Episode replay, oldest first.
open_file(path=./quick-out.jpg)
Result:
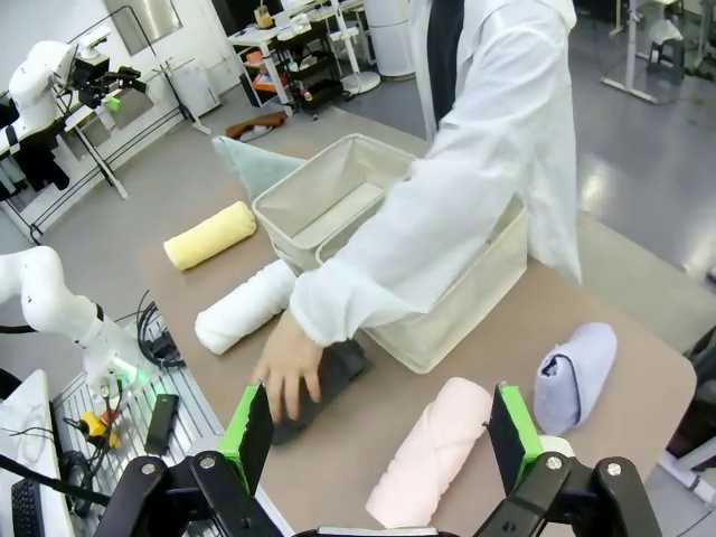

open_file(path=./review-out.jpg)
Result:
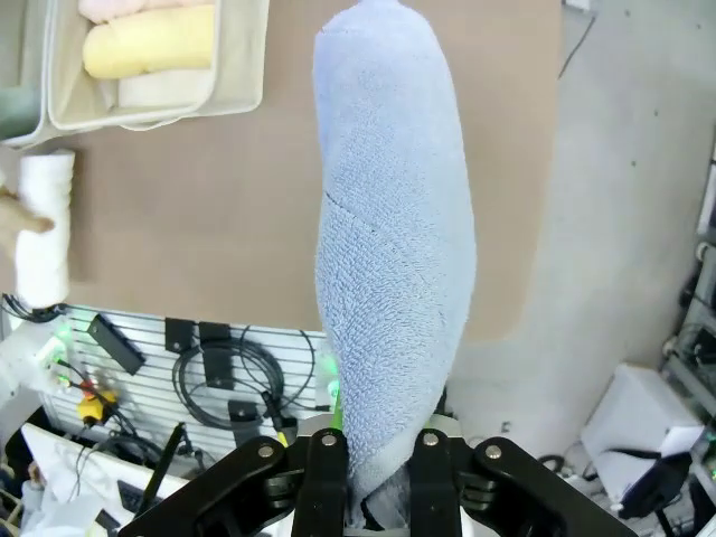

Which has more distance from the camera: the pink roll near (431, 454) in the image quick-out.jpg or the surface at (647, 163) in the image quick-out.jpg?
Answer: The surface at (647, 163) in the image quick-out.jpg
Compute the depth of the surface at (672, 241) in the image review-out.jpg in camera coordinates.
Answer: About 1.40 meters
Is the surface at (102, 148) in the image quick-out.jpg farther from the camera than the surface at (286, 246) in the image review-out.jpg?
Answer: Yes
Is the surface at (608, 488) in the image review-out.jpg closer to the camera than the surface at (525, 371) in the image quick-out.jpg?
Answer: No
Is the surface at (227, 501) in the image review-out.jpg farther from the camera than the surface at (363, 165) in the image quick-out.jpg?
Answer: No
